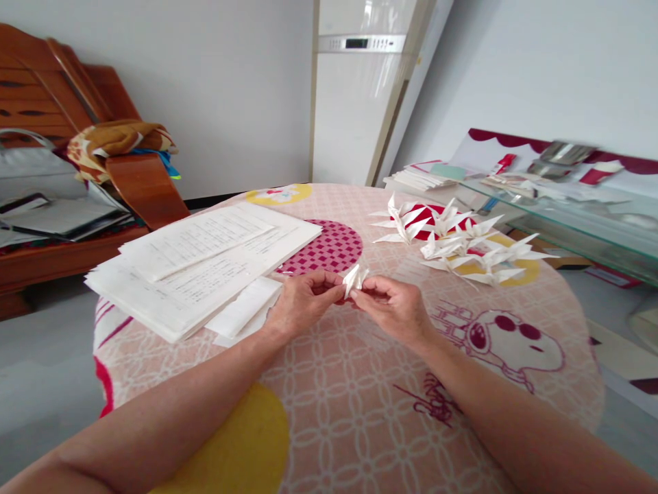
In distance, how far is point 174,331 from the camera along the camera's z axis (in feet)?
0.94

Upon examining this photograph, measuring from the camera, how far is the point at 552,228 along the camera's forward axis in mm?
1051

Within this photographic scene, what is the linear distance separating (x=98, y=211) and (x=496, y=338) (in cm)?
116.9

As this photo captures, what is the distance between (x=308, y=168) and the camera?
1.44 meters

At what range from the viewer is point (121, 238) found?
0.72m

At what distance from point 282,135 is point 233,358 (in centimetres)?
136.6

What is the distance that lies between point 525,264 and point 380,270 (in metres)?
0.32

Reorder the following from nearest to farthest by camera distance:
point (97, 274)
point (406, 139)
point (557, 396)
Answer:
point (557, 396), point (97, 274), point (406, 139)

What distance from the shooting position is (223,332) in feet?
0.95

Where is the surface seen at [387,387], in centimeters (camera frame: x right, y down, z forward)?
(7.0, 22.5, 25.3)

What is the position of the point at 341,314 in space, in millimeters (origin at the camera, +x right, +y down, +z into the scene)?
(19, 140, 332)

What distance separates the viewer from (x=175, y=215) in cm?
72.7

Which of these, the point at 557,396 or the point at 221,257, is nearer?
the point at 557,396

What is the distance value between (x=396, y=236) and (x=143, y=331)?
50.7 cm

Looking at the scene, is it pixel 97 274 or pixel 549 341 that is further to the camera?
pixel 97 274

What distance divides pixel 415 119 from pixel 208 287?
1.56 meters

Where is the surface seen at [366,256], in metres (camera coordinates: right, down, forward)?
(0.079, 0.028, 0.453)

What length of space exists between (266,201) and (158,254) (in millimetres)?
330

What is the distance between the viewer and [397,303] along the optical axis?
0.820 ft

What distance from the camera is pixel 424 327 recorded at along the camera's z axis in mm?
240

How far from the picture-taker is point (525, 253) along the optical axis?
1.453 ft

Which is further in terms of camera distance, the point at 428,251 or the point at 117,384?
the point at 428,251

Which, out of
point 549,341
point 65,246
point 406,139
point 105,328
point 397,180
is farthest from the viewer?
point 406,139
